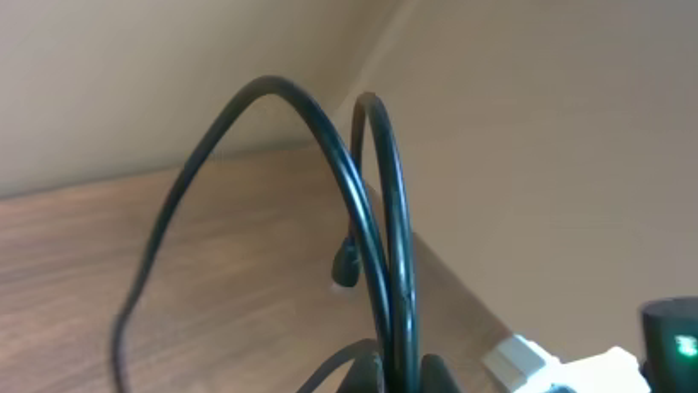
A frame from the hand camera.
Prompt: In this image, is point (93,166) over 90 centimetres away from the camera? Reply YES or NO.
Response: NO.

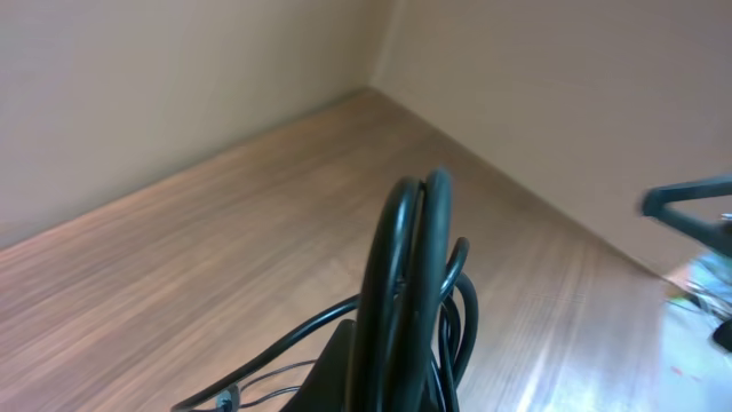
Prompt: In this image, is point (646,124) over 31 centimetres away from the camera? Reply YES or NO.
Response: YES.

